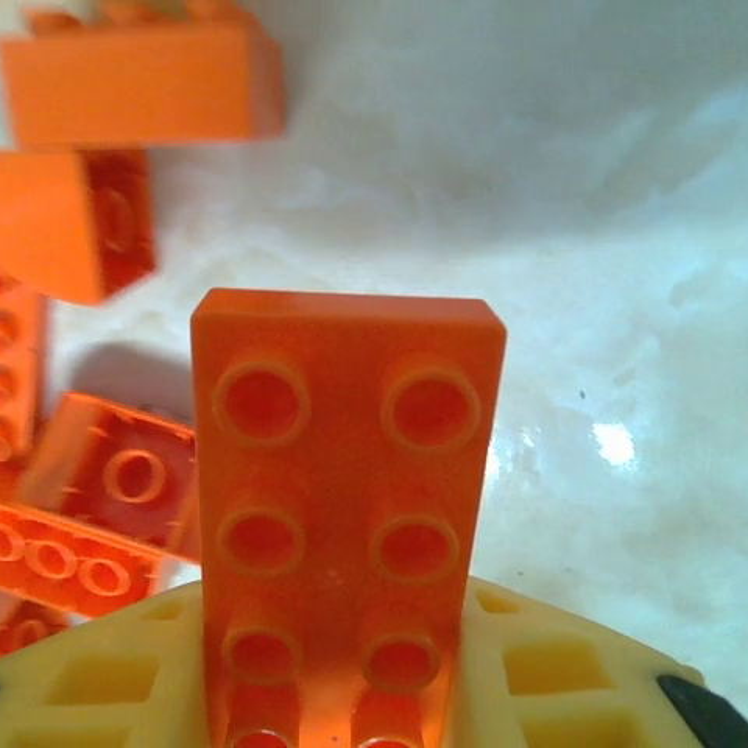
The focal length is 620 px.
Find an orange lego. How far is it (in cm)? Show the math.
Pixel: (345, 405)
Endpoints: (201, 518), (476, 518)
Apparent size = 476 - 201 = 275 px
Real size ~ 3.2 cm
Depth = focal length * real size / apparent size = 620 * 3.2 / 275 = 7.2 cm
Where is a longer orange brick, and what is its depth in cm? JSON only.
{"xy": [164, 81], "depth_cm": 10.8}
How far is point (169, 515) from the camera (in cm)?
15.2
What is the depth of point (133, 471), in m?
0.156
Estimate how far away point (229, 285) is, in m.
0.155
